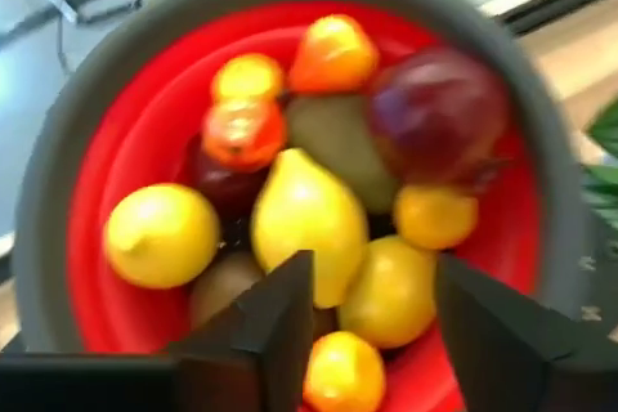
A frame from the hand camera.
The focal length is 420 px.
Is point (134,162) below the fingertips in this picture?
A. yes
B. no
B
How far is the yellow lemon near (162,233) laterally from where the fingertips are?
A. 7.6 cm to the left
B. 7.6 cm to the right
A
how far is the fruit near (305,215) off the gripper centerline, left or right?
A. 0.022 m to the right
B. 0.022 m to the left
B
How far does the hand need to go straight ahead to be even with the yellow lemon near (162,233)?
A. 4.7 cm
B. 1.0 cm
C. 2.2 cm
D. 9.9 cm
A
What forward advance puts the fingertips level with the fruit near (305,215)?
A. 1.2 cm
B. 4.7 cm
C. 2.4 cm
B
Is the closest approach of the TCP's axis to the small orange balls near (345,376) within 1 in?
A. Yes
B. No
B
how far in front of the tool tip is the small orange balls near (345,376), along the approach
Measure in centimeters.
2.2 cm.
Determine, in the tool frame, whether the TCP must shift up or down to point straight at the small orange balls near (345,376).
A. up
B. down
B
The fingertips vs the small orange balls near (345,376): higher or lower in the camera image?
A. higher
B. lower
A
